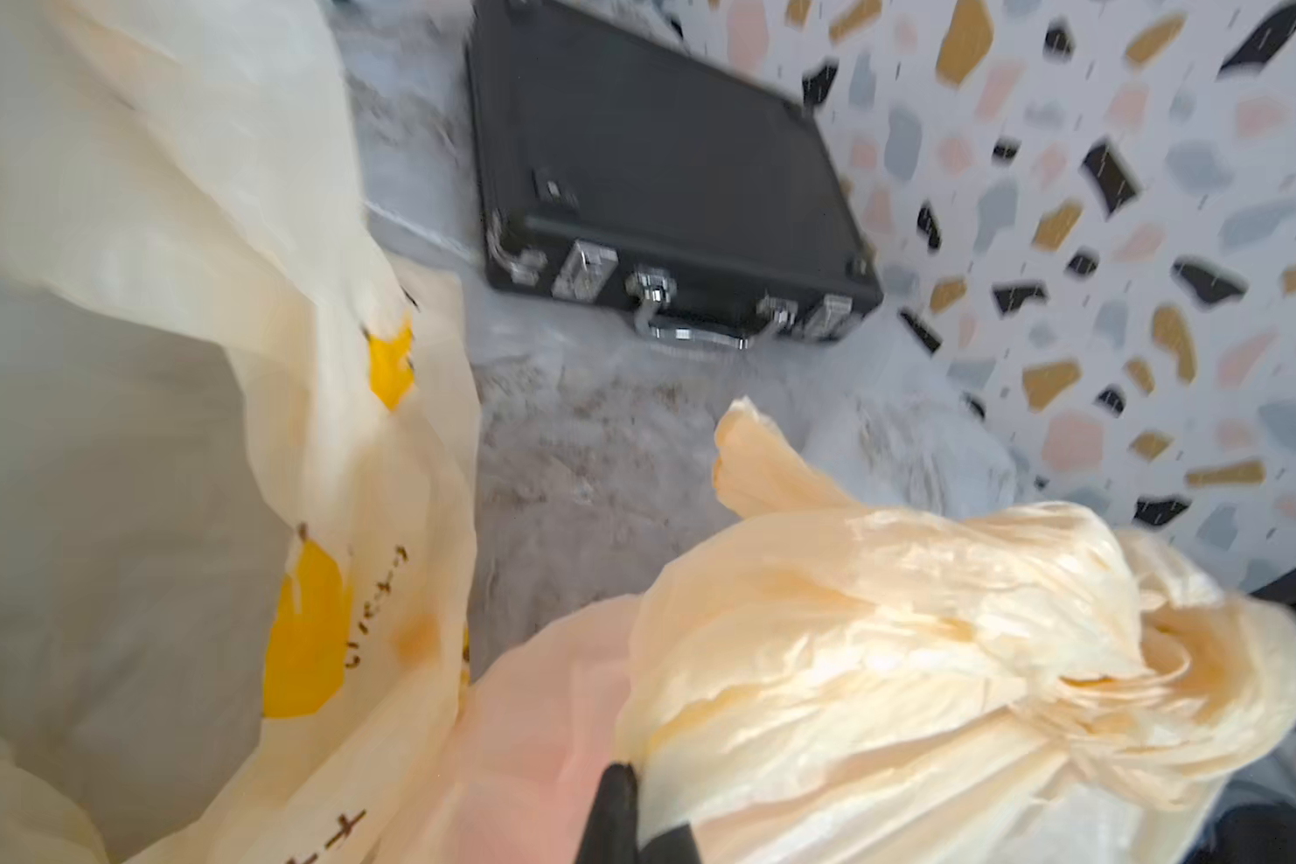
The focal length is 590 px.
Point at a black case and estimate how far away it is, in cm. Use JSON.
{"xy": [665, 207], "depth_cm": 36.4}
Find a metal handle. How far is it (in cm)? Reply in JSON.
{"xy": [647, 283], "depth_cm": 36.0}
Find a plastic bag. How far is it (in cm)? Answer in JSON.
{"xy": [944, 666], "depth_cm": 10.9}
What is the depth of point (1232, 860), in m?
0.32
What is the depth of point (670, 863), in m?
0.07
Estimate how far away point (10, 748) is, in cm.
19.3
